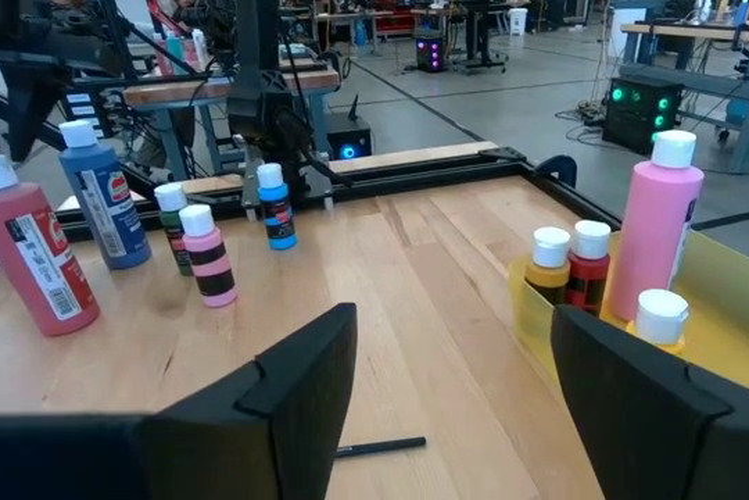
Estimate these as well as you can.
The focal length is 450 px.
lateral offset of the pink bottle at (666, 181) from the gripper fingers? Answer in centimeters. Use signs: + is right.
17.4
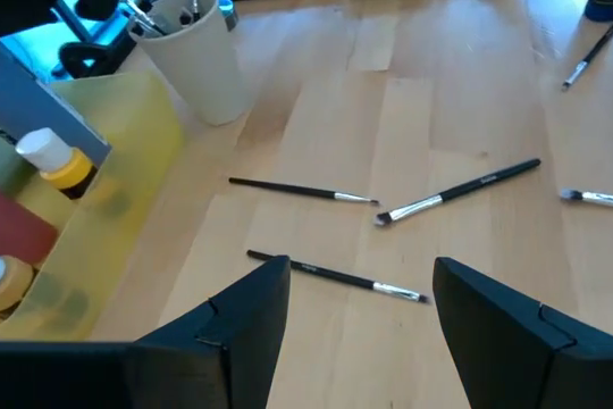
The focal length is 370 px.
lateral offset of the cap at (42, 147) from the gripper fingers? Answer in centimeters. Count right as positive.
-21.5
